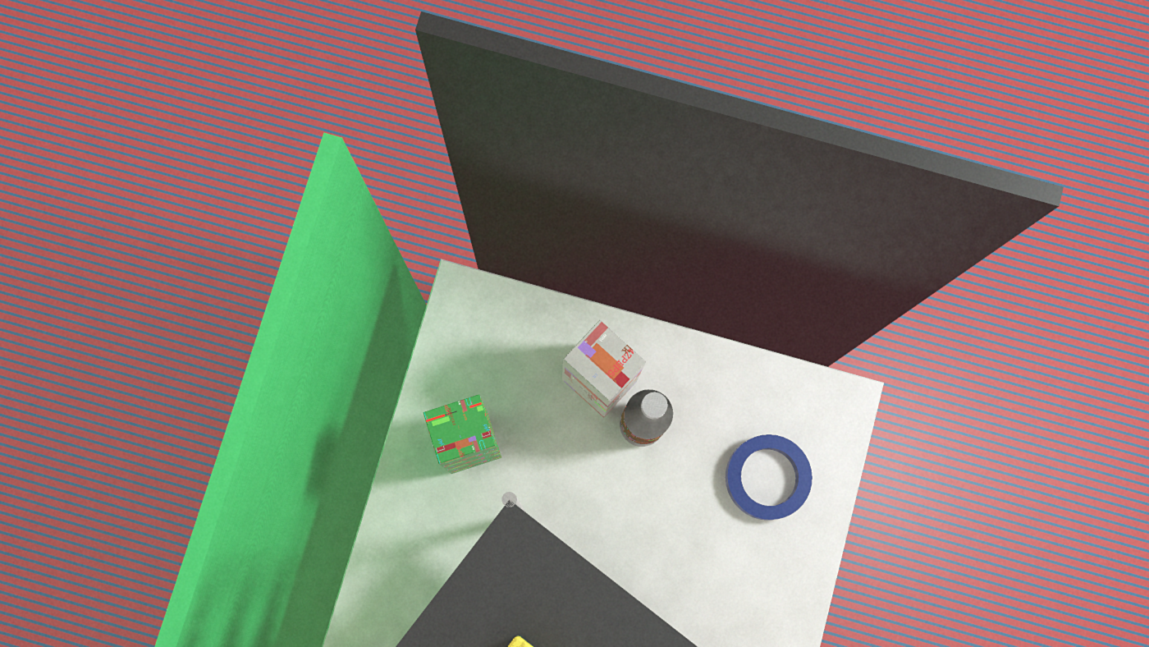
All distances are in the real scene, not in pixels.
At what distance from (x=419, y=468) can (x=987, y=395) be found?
53.59 inches

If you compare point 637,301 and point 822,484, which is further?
point 637,301

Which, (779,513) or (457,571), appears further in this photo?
(779,513)

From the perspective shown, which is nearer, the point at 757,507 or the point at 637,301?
the point at 757,507

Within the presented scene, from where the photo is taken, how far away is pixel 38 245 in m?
2.676

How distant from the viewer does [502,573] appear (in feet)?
3.919

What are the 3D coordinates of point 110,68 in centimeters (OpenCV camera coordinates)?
(-95.9, -52.7, 274.3)

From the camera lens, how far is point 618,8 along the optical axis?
9.129ft

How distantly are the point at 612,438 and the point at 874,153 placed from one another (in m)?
0.635

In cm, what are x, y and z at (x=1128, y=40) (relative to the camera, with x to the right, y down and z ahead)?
(116.5, -59.4, 278.8)

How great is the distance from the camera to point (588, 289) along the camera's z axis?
2.276 meters

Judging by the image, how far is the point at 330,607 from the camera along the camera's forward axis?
218.1 cm

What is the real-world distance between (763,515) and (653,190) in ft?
1.514

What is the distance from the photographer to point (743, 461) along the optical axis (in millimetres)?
1751

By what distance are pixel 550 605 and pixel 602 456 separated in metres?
0.590

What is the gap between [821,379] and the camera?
1795mm

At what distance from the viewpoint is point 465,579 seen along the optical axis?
1193 millimetres
